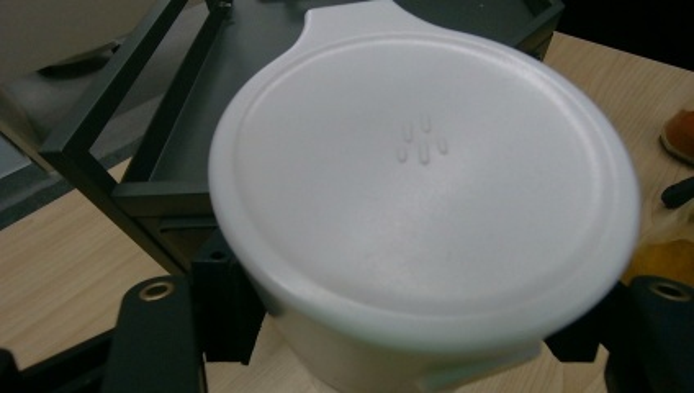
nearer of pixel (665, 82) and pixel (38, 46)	Pixel (665, 82)
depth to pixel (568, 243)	2.5 in
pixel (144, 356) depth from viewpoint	2.4 in
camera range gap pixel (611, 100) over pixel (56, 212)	2.4 in
